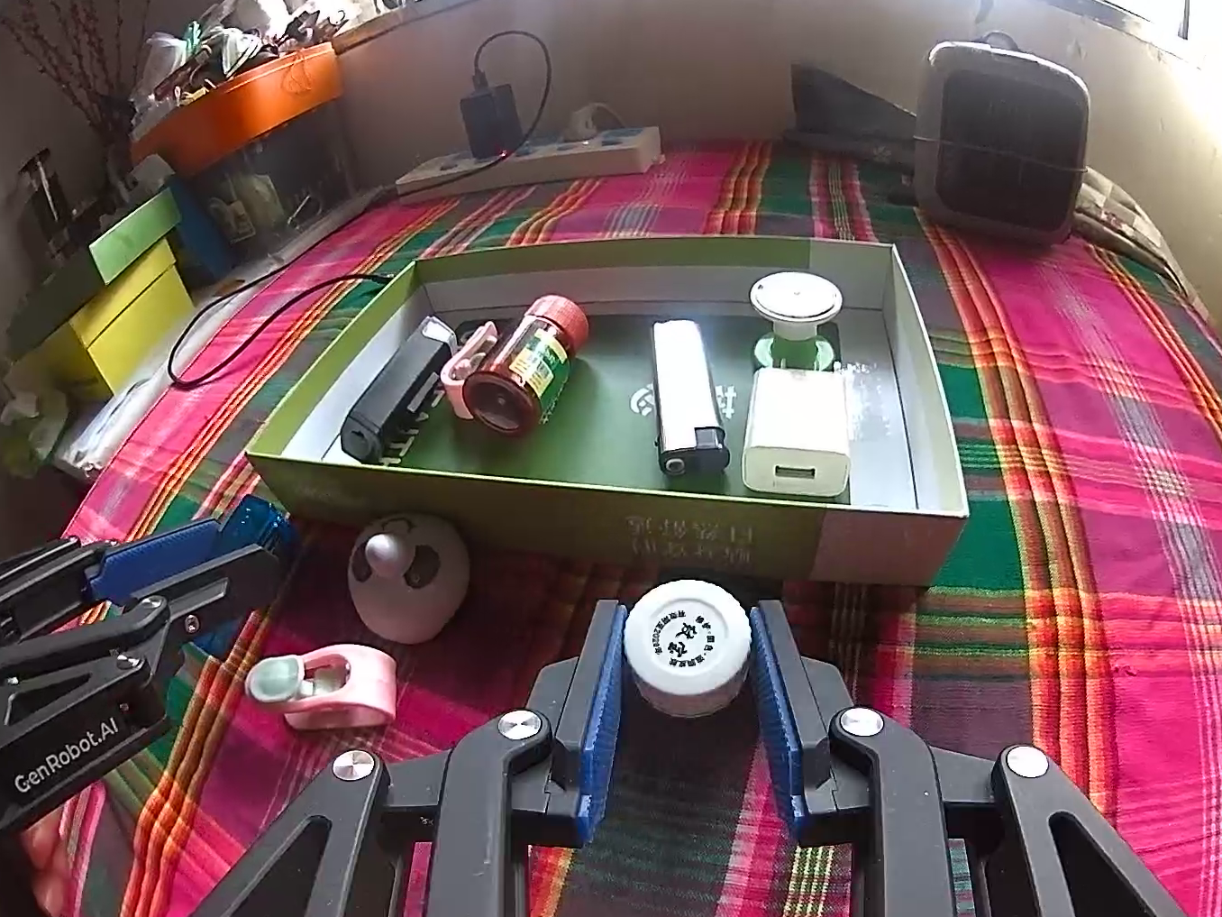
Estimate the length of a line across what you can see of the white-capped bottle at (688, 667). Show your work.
Actual size ≈ 3.0 cm
Edge pixels: (688, 579), (688, 718)
Apparent size = 718 - 579 = 139 px
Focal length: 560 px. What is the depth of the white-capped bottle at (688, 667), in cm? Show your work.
Distance from the camera = focal length * actual size / apparent size = 560 * 3.0 / 139 = 12.1 cm
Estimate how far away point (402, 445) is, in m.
0.21
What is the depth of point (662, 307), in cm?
25.1
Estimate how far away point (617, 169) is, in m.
0.41
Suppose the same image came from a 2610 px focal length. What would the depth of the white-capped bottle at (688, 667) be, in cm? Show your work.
Distance from the camera = focal length * actual size / apparent size = 2610 * 3.0 / 139 = 56.3 cm
